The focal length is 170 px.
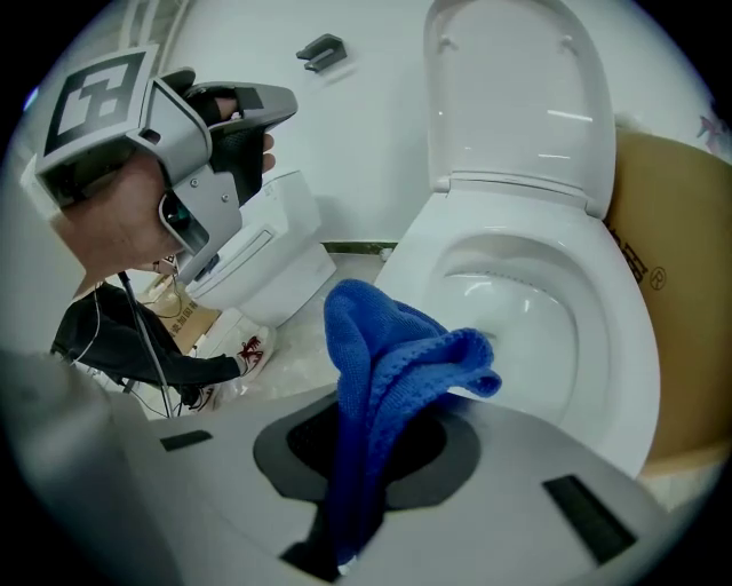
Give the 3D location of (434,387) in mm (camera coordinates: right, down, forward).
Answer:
(28, 39, 66)

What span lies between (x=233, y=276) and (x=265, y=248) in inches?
7.05

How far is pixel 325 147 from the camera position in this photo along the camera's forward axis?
0.706 metres

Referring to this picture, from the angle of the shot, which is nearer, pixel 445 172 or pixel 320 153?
pixel 445 172

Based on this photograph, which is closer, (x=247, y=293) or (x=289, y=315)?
(x=247, y=293)

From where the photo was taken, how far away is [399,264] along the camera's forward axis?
0.762 feet

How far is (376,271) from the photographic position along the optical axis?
977mm

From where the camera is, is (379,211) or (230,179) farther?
(379,211)

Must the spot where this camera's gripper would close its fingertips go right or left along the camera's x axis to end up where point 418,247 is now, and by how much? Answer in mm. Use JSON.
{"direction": "right", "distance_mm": 80}

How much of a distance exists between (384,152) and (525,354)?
850mm

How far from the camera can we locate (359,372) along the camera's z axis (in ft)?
0.256

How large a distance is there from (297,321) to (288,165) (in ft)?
3.134

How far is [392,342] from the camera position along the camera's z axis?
0.091 m

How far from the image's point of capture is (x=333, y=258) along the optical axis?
3.938ft

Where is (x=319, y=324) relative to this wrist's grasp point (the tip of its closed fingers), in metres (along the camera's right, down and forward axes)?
(-0.223, 0.080, 0.683)

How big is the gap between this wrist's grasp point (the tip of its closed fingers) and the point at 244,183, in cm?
18.6

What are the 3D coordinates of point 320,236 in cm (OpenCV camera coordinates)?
(-35.2, -44.1, 121.0)

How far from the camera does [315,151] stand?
0.745 meters

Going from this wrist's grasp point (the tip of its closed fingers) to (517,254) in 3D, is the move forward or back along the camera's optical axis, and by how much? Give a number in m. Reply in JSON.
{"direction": "forward", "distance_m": 0.139}

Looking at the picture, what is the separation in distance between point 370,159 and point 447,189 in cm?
54.6

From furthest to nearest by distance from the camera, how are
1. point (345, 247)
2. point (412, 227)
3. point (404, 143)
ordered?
point (345, 247) → point (404, 143) → point (412, 227)

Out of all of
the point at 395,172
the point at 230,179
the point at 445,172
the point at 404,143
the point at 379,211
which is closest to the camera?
the point at 230,179

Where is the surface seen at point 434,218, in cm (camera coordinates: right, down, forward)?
(11.8, -14.1, 28.5)

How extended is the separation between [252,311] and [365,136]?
976 mm

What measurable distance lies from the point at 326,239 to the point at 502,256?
3.742 ft

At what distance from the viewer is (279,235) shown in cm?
72.5

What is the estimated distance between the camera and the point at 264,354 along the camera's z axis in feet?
2.326
